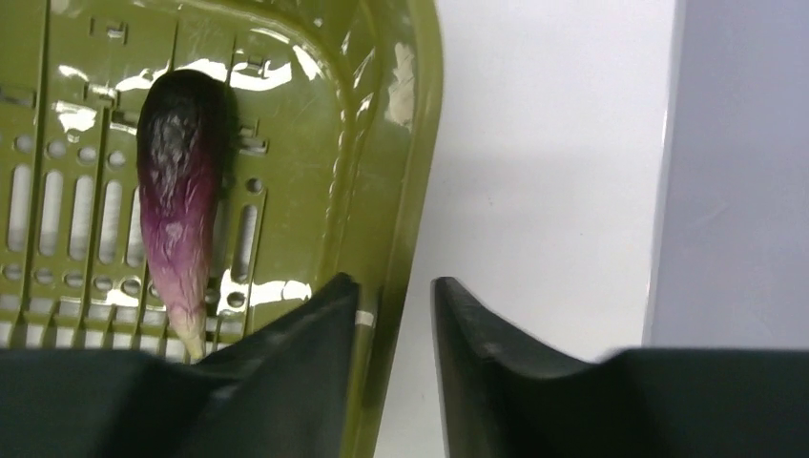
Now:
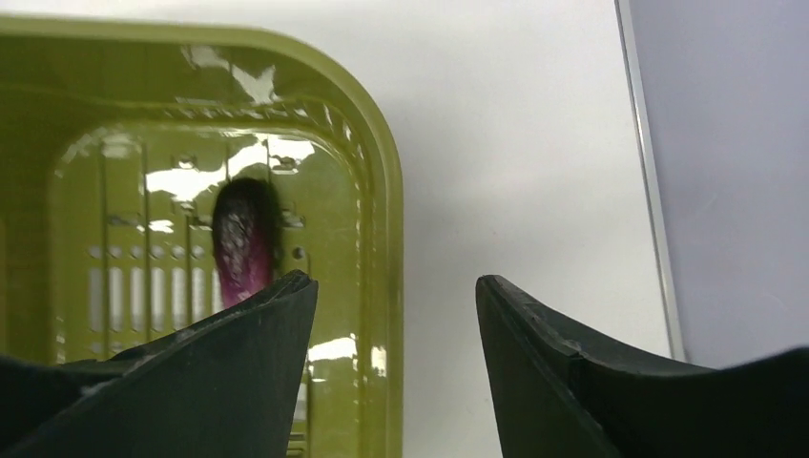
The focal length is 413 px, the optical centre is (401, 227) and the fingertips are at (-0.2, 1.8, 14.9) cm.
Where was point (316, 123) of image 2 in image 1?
[305, 19]
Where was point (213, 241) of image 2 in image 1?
[139, 149]
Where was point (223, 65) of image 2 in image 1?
out of view
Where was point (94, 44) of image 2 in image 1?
out of view
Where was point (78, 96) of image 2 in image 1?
out of view
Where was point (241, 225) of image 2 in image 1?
[182, 134]
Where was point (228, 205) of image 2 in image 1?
[167, 102]
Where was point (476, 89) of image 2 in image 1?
[507, 24]
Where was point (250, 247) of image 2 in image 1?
[191, 166]
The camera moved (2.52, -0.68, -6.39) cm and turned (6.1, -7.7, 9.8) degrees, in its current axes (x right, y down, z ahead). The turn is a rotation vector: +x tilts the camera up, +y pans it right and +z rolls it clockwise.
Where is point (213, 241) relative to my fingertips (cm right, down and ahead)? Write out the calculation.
In image 1: (139, 149)
Lens distortion: small
Corrected for the turn = (139, 149) rotated by (-6.1, 7.7, -9.8) degrees = (208, 235)
Disparity in y = 235 - 241 = -6 px, too small to triangulate
Depth ≈ 30.6 cm
Right of the camera = (x - centre x) × depth / focal length = (213 - 401) × 30.6 / 413 = -13.9 cm
Down from the camera = (y - centre y) × depth / focal length = (241 - 227) × 30.6 / 413 = 1.0 cm
Offset = (right, down, depth) - fingertips = (-13.9, 1.0, 30.6) - (-0.2, 1.8, 14.9) = (-13.7, -0.8, 15.7) cm
Between the fingers? no
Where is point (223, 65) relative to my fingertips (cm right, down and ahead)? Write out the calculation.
In image 1: out of view, so can't triangulate
Depth ≈ 22.7 cm
Right of the camera ≈ -9.9 cm
Down from the camera ≈ -9.0 cm
Offset = (right, down, depth) - fingertips = (-9.9, -9.0, 22.7) - (-0.2, 1.8, 14.9) = (-9.7, -10.8, 7.8) cm
Between the fingers? no
